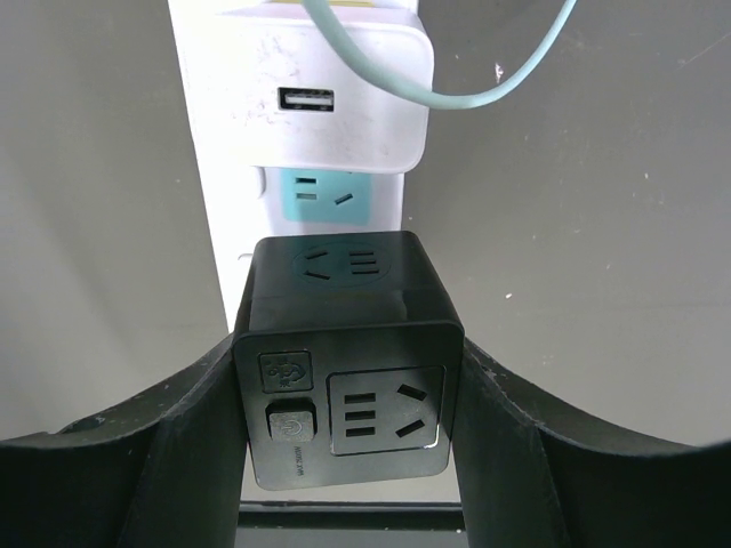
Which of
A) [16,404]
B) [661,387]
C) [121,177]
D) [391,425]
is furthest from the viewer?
[16,404]

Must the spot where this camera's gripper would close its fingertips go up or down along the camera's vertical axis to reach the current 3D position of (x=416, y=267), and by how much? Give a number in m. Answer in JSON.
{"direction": "up", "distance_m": 0.023}

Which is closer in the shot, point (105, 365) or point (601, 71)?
point (601, 71)

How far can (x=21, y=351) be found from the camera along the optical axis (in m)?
0.275

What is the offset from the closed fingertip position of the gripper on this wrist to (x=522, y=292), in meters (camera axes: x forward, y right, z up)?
(0.076, 0.083, 0.013)

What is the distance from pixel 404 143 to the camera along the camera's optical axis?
99 millimetres

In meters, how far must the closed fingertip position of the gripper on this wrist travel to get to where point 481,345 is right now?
0.120

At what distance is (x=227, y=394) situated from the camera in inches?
4.20

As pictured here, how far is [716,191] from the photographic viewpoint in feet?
0.620

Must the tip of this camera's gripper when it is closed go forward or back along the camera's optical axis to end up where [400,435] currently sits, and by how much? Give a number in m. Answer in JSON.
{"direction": "back", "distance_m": 0.023}

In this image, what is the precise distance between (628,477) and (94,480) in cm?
6.2

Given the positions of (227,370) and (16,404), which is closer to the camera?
(227,370)

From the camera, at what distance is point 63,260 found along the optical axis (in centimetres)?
23.3

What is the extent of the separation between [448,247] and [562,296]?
0.216 ft

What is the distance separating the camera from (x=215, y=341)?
25.8 cm

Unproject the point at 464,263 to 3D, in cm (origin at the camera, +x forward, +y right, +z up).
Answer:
(21.7, 4.8, 0.7)

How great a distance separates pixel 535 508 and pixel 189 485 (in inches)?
2.44

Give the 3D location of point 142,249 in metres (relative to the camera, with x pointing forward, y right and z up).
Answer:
(0.225, -0.113, 0.014)

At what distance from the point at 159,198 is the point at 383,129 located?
149 millimetres

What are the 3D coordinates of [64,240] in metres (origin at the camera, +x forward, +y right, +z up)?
(0.225, -0.153, 0.019)

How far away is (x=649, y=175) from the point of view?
0.614ft

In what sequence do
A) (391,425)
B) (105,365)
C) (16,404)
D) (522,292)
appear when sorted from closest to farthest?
1. (391,425)
2. (522,292)
3. (105,365)
4. (16,404)

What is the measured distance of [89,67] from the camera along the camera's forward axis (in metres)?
0.177

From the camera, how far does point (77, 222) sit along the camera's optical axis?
21.9 cm

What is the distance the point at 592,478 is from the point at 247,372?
81 millimetres

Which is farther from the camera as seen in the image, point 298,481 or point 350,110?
point 298,481

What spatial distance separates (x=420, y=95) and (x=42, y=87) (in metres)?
0.175
